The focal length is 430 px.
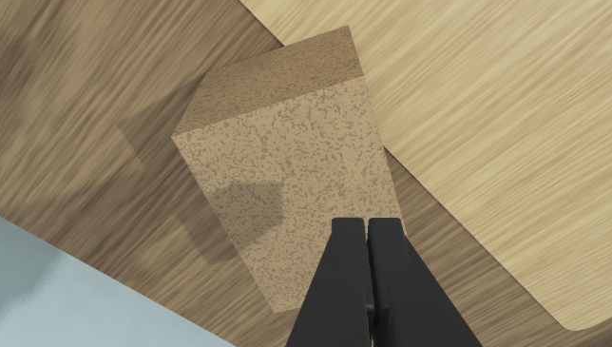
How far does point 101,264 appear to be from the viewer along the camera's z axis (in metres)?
0.270

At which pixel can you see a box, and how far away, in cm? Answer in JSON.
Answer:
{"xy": [288, 157], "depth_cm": 15.1}

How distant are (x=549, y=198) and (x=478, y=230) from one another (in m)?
0.043

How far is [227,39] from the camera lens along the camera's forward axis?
0.198 m

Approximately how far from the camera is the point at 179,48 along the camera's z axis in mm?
200

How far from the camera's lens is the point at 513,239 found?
0.256 m

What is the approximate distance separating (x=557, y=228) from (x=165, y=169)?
0.744ft

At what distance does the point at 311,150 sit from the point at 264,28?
7.4 centimetres

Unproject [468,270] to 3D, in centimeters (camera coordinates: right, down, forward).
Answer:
(10.4, 6.2, 27.2)

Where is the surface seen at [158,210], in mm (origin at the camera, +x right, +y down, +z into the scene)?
(-83, 21, 248)

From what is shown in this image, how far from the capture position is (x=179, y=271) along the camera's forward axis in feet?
0.895

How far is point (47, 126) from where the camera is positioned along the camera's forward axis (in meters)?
0.221

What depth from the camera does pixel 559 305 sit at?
0.942 ft

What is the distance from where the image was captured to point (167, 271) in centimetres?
27.3
